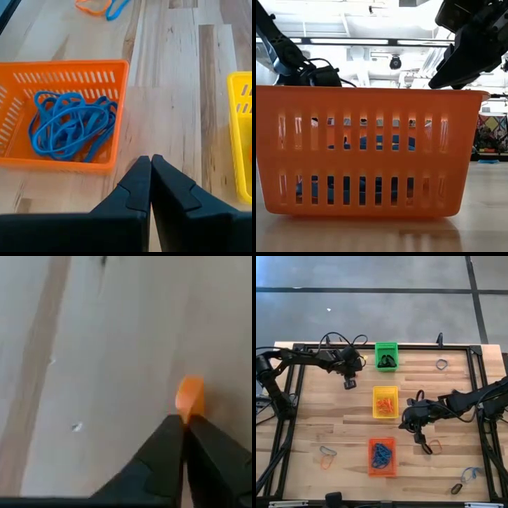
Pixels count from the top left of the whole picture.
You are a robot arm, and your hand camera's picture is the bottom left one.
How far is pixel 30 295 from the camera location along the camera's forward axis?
0.122m

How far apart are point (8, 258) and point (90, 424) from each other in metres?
0.067

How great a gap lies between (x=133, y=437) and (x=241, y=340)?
4.8cm

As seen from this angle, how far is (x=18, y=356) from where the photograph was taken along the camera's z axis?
0.124 metres

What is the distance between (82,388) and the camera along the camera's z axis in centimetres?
11.8

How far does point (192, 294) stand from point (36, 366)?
0.060 meters

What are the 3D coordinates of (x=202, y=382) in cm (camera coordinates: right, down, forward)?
(2.5, 0.0, 10.6)

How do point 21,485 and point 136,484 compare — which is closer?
point 136,484

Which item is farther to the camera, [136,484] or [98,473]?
[98,473]

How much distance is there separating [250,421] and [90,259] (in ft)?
0.252

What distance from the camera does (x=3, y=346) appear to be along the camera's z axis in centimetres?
12.5

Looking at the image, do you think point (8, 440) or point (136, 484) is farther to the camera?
point (8, 440)

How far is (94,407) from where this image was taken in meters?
0.117

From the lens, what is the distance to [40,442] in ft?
0.402

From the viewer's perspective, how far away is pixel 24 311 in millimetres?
123

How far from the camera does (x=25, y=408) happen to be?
12.4cm

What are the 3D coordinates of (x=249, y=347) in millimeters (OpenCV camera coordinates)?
(39, -11, 103)
